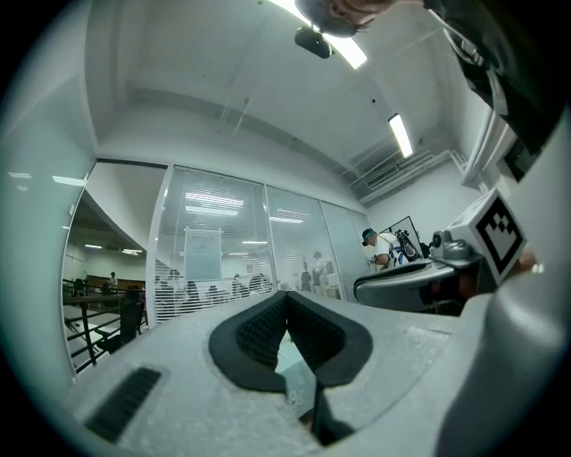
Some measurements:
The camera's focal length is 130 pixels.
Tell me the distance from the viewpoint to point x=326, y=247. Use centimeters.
193.9 centimeters
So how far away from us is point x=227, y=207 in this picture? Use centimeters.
129.7 centimeters
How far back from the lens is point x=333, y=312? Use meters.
0.065 meters
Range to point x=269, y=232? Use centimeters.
147.9 centimeters
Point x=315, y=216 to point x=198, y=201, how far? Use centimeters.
159.2 centimeters
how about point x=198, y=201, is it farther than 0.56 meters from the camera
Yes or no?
yes
